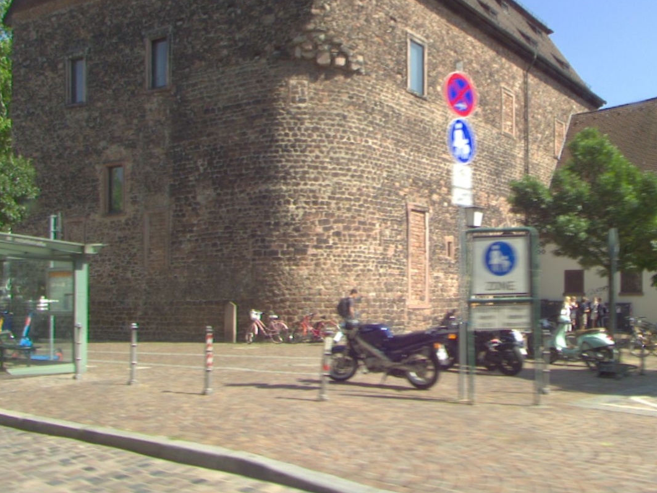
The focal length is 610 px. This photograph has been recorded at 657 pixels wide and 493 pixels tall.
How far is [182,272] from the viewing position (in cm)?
2430

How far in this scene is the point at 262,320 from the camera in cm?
2186

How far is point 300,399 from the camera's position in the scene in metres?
7.78

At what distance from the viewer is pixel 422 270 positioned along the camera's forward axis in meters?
24.6

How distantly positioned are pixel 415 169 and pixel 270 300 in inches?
311

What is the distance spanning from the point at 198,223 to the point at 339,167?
5.91 m

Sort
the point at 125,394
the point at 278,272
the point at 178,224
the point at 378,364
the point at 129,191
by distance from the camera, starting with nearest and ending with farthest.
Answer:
the point at 125,394 → the point at 378,364 → the point at 278,272 → the point at 178,224 → the point at 129,191

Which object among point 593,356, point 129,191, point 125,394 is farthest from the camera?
point 129,191

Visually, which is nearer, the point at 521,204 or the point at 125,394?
the point at 125,394

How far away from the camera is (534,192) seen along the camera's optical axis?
14935 mm

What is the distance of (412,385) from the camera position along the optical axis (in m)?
9.14

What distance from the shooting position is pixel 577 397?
820cm

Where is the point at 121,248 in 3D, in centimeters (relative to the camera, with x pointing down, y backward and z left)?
(15, -2625, 838)

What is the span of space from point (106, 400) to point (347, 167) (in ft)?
50.3

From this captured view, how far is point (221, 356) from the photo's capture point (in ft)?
53.4

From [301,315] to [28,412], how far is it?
46.7 ft

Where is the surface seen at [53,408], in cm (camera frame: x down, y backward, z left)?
(189, -765, 327)

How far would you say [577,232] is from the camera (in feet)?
46.9

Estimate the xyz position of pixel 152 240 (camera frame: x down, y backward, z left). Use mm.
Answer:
(-159, -25285, 6890)

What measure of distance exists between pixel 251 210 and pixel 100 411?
15.6 meters

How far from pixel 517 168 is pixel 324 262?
46.7ft

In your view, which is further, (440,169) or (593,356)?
(440,169)

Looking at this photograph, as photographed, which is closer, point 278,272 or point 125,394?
point 125,394
